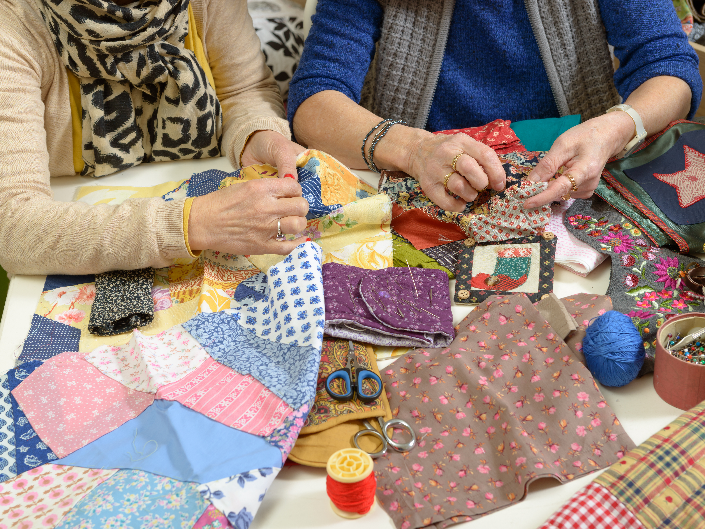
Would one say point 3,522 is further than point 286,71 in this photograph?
No

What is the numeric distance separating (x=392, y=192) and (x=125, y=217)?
512mm

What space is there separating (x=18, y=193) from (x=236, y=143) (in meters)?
0.46

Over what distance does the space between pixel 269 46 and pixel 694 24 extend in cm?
137

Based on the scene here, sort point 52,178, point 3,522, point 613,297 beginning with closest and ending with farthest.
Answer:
point 3,522 < point 613,297 < point 52,178

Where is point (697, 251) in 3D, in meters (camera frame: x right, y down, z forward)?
(0.60, -0.02, 1.00)

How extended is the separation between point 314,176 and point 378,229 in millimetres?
171

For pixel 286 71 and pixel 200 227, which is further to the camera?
pixel 286 71

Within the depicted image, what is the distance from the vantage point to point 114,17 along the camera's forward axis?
1.08 m

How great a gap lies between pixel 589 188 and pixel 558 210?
0.23ft

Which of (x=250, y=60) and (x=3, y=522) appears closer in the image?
(x=3, y=522)

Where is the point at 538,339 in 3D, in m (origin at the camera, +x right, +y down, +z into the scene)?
(0.27, 0.11, 0.84)

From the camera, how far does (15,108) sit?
41.7 inches

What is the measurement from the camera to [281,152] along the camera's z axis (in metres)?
1.20

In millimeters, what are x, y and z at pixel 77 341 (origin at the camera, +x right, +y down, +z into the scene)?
(-436, 123, 916)

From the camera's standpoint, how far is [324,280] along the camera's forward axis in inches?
36.6

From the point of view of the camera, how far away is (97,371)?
0.83 m

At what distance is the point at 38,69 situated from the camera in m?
1.11

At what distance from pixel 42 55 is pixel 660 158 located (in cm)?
122

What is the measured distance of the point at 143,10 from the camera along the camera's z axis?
43.0 inches

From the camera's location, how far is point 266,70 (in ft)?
4.91

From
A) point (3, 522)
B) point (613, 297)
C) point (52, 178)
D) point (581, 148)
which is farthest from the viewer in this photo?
point (52, 178)

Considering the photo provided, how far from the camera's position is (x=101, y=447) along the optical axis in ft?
2.35
